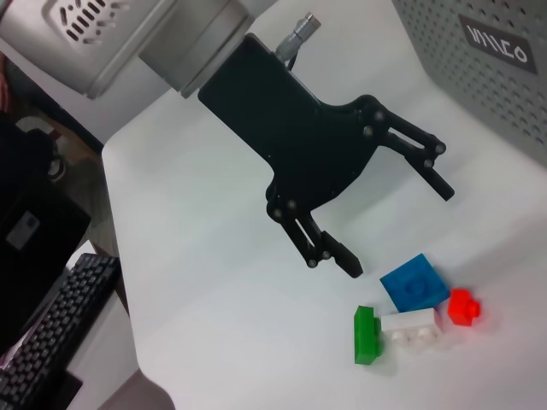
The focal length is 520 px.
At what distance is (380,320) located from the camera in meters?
0.32

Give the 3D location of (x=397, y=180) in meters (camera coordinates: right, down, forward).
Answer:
(0.088, -0.020, 0.384)

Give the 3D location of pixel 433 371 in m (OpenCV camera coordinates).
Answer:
(0.086, 0.091, 0.289)

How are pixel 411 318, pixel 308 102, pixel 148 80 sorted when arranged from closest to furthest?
pixel 308 102 → pixel 411 318 → pixel 148 80

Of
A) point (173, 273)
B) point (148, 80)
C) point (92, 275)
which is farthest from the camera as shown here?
point (92, 275)

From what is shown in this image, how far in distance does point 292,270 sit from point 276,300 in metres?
0.03

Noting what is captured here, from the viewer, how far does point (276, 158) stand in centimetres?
27.3

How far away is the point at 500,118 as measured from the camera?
0.32m

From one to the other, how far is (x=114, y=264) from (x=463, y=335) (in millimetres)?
669

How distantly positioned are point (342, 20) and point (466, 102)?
0.24 meters

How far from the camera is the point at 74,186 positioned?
2.43 m

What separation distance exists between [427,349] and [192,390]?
0.17 metres

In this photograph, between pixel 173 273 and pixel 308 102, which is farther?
pixel 173 273

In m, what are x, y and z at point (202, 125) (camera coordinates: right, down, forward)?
(-0.086, -0.094, 0.588)

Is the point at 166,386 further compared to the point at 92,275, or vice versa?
the point at 92,275

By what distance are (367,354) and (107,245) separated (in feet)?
5.95

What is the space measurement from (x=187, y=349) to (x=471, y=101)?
27.3cm

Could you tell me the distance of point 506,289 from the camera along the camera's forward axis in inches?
11.60

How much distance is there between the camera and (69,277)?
35.13 inches

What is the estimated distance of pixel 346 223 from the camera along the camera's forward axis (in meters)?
0.39

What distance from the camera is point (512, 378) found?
0.27m

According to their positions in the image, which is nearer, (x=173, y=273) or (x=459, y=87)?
(x=459, y=87)

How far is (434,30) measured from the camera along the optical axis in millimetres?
328
